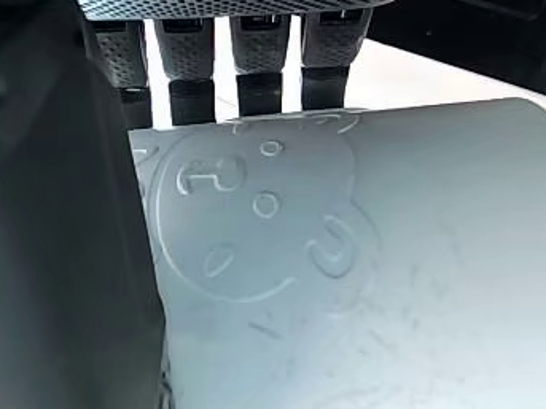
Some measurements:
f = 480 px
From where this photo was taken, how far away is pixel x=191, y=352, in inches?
3.3 in
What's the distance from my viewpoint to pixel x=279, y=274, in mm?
85 mm
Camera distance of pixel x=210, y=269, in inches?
3.4 in
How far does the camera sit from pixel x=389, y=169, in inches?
3.5 in
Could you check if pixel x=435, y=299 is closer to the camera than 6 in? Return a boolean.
true
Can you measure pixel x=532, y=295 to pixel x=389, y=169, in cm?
2.9 cm
